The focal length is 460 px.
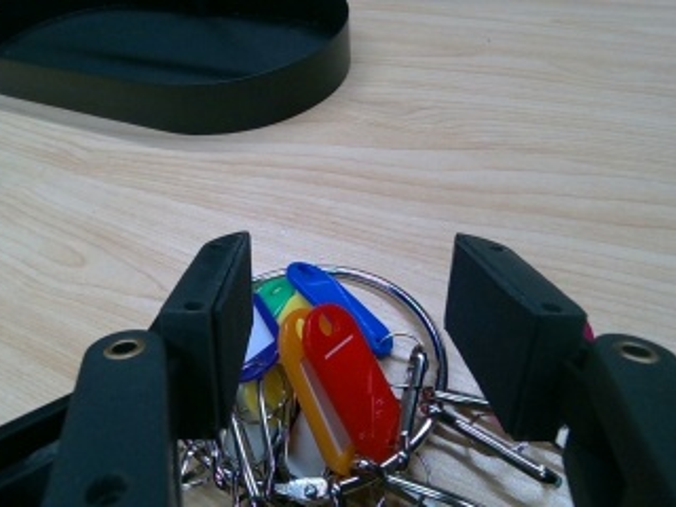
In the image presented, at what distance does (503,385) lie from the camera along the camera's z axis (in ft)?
0.27

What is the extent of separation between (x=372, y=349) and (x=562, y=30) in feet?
0.90

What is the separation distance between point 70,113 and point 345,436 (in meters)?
0.26

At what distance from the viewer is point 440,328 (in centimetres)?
16.0

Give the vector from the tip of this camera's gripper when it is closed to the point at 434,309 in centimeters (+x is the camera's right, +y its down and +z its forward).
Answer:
(3.1, 1.3, 5.3)

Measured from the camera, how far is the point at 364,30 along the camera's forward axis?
0.33 m

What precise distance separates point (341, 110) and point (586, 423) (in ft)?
0.71

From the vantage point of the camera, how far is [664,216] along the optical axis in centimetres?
19.1

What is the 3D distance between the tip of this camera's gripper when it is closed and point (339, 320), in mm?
23

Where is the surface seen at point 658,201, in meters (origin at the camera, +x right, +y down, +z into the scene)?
(0.133, -0.022, 0.197)

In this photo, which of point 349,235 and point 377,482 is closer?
point 377,482

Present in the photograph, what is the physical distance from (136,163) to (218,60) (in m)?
0.11

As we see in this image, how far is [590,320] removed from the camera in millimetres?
160

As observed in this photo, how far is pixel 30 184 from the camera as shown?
8.97 inches

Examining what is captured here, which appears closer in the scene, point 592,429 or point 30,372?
point 592,429

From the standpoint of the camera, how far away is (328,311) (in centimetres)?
13.1

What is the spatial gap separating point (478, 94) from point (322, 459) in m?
0.22

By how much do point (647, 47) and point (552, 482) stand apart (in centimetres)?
27.9

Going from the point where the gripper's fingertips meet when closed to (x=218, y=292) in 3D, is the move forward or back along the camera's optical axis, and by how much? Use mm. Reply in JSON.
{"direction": "back", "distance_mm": 35}

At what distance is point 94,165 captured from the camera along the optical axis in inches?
9.29

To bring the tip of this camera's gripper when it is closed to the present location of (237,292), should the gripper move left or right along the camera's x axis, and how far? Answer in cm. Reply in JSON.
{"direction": "left", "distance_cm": 2.2}

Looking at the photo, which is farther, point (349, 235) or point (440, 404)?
point (349, 235)

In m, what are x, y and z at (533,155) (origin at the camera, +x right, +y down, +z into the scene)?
(0.092, -0.046, 0.222)

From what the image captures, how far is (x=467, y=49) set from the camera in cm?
29.7

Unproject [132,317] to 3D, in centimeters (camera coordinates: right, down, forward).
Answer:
(-7.8, 2.4, 16.9)

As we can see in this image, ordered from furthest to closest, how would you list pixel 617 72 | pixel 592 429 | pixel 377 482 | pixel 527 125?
1. pixel 617 72
2. pixel 527 125
3. pixel 377 482
4. pixel 592 429

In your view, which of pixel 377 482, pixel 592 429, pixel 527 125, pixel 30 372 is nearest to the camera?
pixel 592 429
